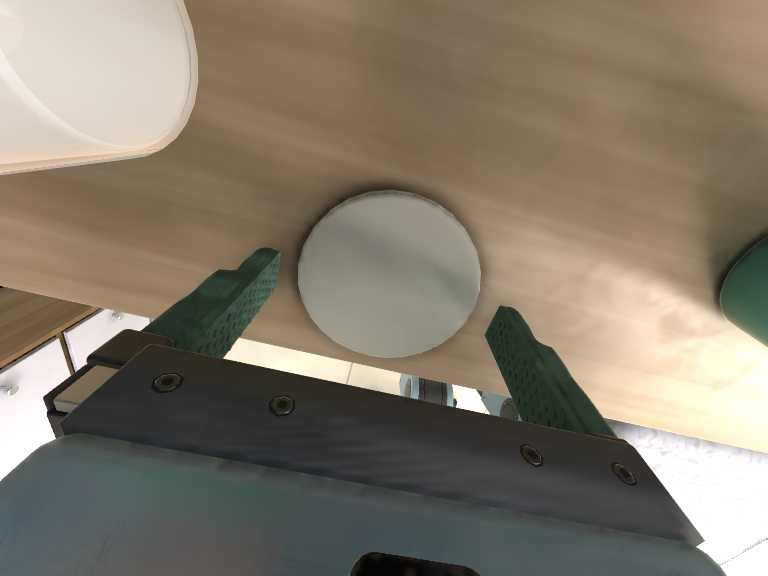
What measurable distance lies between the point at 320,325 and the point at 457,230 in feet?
0.307

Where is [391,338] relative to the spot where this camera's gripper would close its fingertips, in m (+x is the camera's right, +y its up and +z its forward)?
(0.002, -0.026, 0.027)

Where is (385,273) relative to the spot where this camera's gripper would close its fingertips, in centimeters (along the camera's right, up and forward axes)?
(-0.2, 1.1, 0.7)

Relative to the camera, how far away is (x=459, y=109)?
134mm

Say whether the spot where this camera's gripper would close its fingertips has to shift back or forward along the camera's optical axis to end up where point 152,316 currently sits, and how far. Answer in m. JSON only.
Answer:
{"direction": "forward", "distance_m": 0.040}

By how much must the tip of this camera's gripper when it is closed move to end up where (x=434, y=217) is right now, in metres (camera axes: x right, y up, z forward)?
(0.022, 0.038, -0.008)

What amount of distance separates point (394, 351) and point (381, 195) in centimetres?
9.3

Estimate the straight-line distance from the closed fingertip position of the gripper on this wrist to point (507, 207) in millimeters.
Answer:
75

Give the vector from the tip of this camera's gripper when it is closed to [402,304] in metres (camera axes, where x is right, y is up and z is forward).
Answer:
(0.008, -0.005, 0.016)

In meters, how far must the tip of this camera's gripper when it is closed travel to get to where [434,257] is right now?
0.031

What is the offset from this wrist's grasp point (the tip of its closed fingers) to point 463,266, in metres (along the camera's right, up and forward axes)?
(0.039, 0.015, 0.004)

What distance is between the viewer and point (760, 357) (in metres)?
0.192

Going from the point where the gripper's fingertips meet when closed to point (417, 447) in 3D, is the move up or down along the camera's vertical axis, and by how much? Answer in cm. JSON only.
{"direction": "down", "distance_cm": 2.6}

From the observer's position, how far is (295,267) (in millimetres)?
173

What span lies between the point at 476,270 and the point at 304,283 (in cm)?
9.2

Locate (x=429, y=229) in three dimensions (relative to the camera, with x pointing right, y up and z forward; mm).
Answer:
(22, 29, 148)

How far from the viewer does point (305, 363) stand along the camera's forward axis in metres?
1.182

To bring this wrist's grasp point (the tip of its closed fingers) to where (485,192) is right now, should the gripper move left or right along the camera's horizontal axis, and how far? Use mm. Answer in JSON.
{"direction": "right", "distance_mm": 48}

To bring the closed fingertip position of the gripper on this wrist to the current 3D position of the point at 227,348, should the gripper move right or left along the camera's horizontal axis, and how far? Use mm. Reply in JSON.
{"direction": "left", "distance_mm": 57}

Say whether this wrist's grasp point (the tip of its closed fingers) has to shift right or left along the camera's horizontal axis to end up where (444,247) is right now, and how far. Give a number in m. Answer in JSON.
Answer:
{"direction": "right", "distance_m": 0.028}
